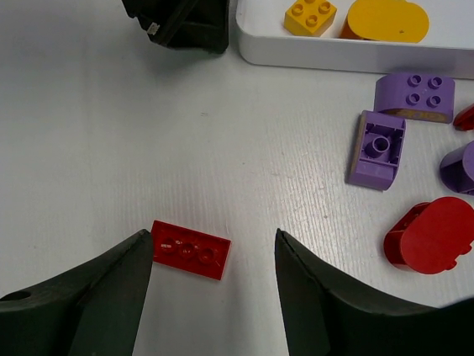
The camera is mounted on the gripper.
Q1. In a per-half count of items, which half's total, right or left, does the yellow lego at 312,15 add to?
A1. right

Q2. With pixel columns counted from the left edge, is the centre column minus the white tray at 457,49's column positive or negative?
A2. negative

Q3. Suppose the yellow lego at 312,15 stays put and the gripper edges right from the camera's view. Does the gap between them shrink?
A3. yes

